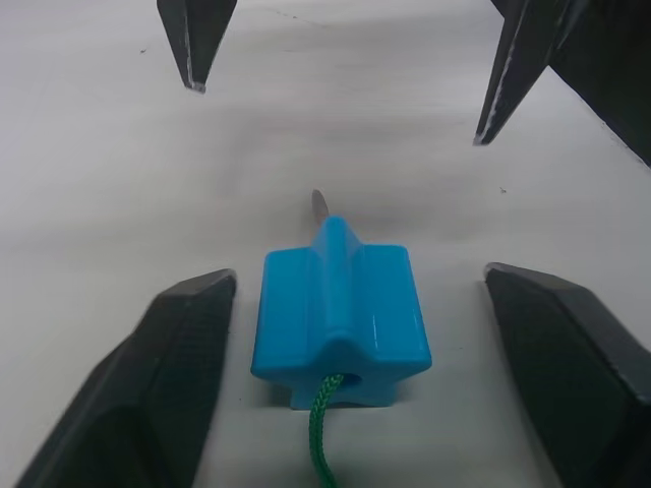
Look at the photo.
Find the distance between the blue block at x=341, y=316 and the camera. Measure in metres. Roughly 0.067 m
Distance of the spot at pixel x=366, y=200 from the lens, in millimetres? Roughly 122 mm
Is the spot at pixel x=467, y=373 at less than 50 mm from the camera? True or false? False
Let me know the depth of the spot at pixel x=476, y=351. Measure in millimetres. Roughly 92 mm
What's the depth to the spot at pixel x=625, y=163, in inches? Roughly 5.1 in
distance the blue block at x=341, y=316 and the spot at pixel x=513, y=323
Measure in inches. Roughly 1.6 in
